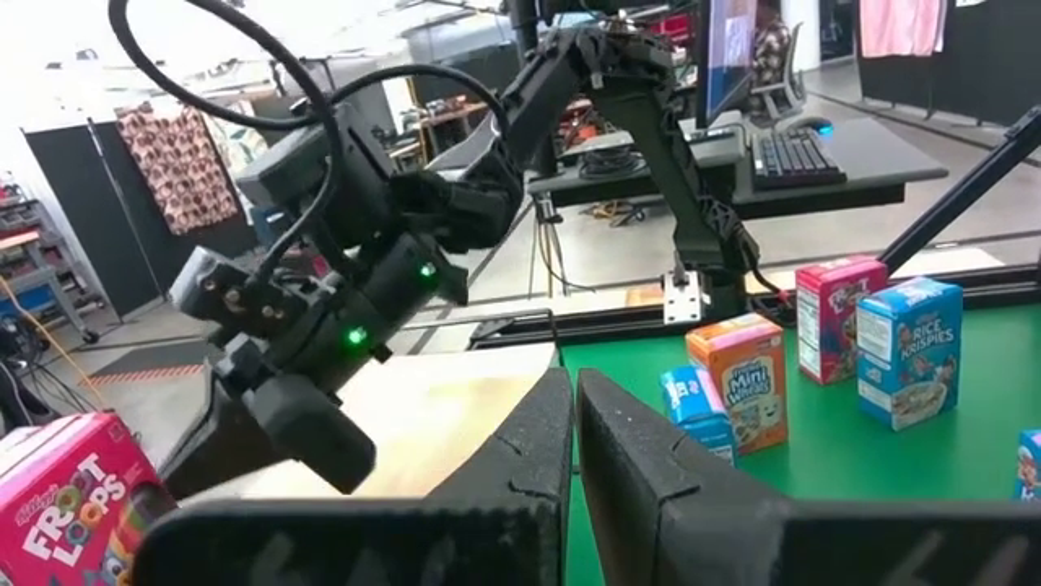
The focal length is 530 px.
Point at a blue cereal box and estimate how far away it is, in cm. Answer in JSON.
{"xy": [908, 316], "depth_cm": 43.7}
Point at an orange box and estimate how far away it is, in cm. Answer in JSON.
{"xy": [736, 347], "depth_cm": 45.0}
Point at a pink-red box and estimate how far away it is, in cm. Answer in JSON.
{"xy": [85, 497], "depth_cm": 22.4}
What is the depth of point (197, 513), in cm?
3.5
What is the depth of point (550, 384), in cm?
9.6
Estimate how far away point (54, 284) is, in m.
4.177
